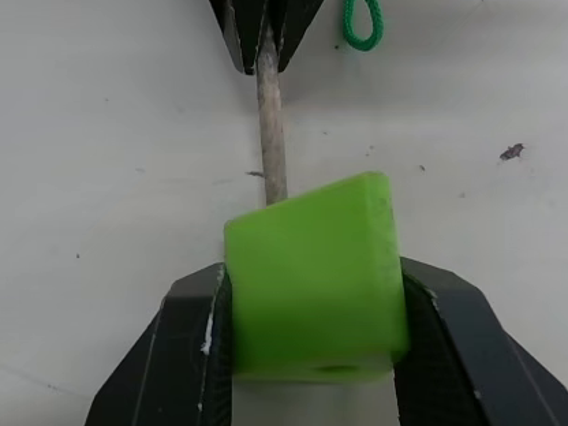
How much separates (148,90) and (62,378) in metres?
0.06

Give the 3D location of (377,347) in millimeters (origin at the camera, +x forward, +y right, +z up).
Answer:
(74, 13, -19)

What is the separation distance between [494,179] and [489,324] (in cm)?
6.2

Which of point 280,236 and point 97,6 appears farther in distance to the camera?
point 97,6

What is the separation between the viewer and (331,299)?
79 mm

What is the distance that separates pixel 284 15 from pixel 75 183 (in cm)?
5.2

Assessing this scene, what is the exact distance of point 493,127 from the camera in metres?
0.13

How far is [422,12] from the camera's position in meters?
0.14

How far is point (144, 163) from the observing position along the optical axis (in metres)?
0.11

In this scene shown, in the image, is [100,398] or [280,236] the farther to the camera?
[280,236]

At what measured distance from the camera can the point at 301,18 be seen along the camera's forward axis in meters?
0.10

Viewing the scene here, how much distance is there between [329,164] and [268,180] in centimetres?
1.5

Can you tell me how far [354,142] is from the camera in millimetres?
120

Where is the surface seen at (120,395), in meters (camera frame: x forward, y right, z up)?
(0.062, -0.020, -0.022)

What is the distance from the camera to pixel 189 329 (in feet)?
0.23

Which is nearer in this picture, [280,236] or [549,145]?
[280,236]

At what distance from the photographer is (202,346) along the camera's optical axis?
0.222 feet
